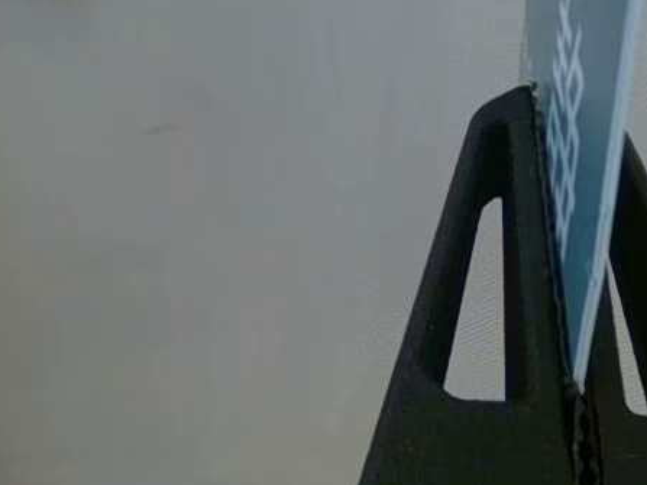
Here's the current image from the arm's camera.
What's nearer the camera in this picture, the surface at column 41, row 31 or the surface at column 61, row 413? surface at column 41, row 31
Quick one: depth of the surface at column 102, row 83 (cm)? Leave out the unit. 28.9
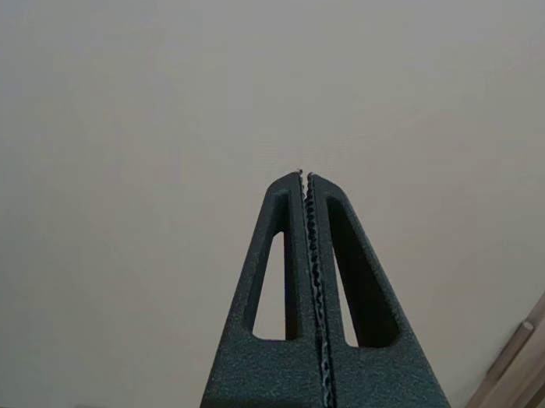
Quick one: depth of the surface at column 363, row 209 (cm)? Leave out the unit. 56.6
